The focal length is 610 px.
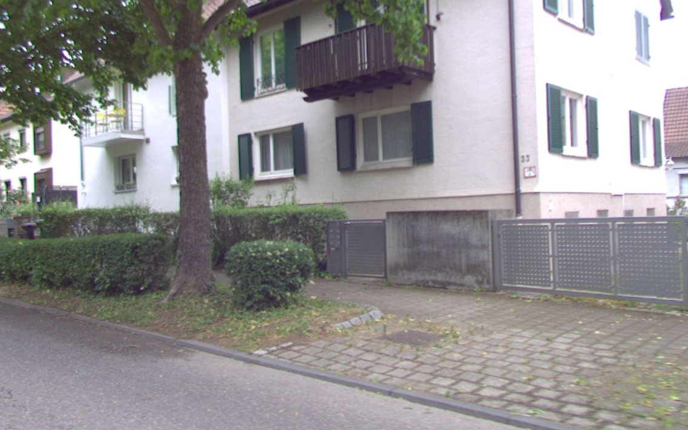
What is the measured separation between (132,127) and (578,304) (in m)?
18.8

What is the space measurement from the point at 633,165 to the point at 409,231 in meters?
8.55

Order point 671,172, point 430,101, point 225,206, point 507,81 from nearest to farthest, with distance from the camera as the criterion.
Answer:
1. point 507,81
2. point 430,101
3. point 225,206
4. point 671,172

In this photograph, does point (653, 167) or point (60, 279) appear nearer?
point (60, 279)

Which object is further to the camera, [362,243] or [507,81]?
[507,81]

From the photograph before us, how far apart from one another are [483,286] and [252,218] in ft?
19.2

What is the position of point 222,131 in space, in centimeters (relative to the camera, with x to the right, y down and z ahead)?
(-368, -246, 1839)

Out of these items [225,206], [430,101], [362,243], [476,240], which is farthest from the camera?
[225,206]

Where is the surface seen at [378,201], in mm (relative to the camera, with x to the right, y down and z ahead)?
(821, -325, 14522)

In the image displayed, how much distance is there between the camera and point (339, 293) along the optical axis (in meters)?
9.63

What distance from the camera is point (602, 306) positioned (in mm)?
7888

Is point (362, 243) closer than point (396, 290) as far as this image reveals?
No

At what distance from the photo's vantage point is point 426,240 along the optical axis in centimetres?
1005

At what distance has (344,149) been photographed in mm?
15137

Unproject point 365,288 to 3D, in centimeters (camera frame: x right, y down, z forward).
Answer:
(37, 119, 1015)

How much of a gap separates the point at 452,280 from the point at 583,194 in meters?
5.13

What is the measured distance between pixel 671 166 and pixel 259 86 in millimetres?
12411

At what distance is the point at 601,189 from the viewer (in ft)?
45.8

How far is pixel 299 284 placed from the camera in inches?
294

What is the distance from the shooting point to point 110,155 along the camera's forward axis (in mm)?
23351

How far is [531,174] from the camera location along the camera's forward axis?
11.9 metres

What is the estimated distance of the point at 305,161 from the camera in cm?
1602

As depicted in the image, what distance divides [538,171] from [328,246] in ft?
14.3
